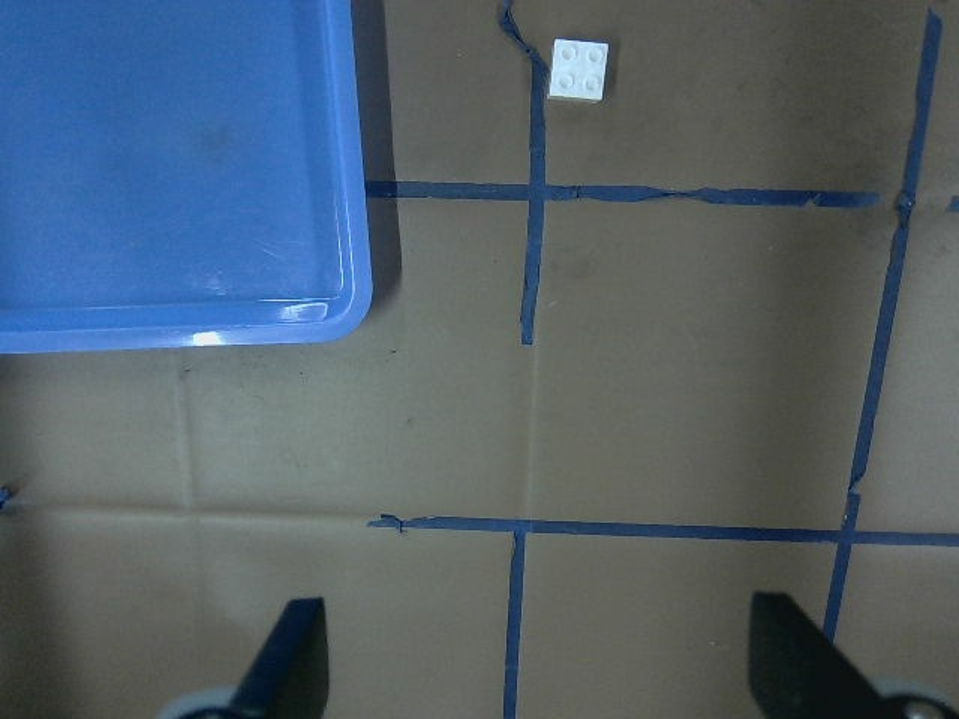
In the wrist camera image, pointing straight at the blue tray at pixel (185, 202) requires the gripper to move up.
The TCP reaches the white block after a tool-frame translation of 0.044 meters to the right, 0.198 meters up and 0.281 meters forward.
Compared with the fingertips, the blue tray sits off to the side by 0.211 meters to the left.
